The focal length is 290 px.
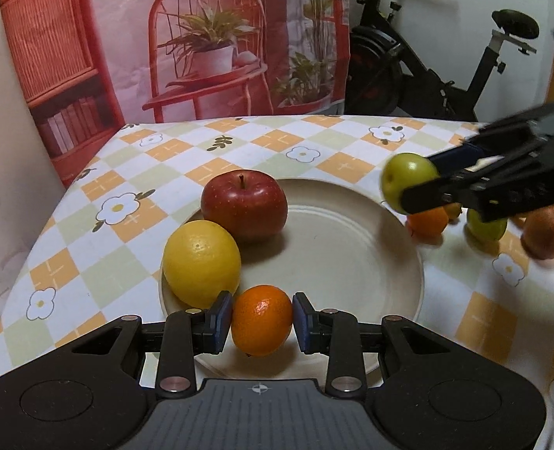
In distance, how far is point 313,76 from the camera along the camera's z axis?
109.1 centimetres

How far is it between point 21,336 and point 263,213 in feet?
0.84

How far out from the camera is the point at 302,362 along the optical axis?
0.17 meters

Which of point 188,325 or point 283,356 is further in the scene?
point 283,356

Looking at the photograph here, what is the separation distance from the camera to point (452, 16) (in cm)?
95.2

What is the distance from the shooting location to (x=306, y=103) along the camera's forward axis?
1.15 meters

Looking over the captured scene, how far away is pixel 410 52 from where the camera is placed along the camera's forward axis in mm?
1037

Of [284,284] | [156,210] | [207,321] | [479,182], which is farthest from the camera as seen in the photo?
[156,210]

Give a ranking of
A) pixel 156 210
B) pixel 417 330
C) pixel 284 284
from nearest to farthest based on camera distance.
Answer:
pixel 417 330
pixel 284 284
pixel 156 210

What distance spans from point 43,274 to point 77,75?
0.53 m

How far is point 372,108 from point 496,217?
4.636 feet

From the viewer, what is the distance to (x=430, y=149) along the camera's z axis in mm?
387

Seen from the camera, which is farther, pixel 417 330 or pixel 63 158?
pixel 63 158

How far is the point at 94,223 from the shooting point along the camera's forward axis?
0.936 ft

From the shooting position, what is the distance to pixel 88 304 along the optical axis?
0.21m

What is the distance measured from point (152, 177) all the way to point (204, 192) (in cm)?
16.4

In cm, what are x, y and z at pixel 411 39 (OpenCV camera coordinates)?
(72.7, -97.9, 120.0)

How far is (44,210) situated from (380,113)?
1544mm

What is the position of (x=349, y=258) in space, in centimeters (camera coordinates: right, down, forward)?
(6.0, 2.8, 23.6)

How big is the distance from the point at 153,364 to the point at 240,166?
0.819ft

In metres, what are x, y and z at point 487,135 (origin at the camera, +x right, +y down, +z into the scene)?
(0.162, -0.068, 0.173)

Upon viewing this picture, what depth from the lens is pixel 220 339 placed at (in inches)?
4.24

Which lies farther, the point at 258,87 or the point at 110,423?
the point at 258,87
